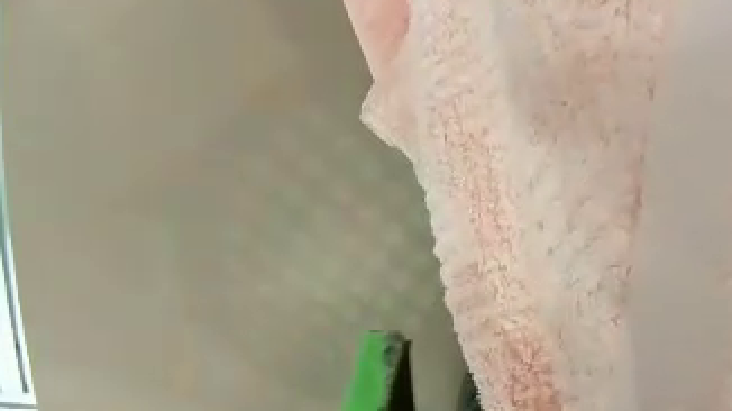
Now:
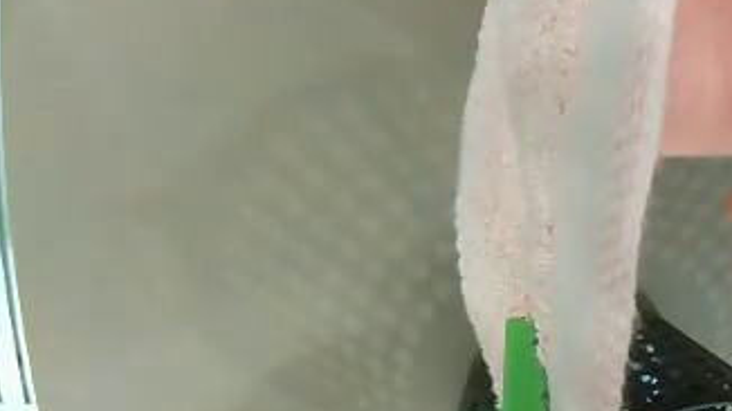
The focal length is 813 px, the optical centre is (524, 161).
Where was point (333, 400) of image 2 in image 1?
[332, 390]
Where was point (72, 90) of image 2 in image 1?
[71, 78]
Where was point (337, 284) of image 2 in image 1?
[337, 273]
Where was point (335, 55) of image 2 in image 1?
[336, 43]
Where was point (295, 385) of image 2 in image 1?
[294, 374]
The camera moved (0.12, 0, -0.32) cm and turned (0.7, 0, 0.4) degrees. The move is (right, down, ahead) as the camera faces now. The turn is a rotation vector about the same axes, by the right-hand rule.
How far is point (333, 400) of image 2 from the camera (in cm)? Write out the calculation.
Same point in image 1: (332, 390)
Lens distortion: too large to triangulate
Depth by eye: about 56.3 cm
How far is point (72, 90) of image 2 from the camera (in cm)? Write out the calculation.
Same point in image 1: (71, 78)
Lens distortion: too large to triangulate
Depth by eye: about 45.7 cm
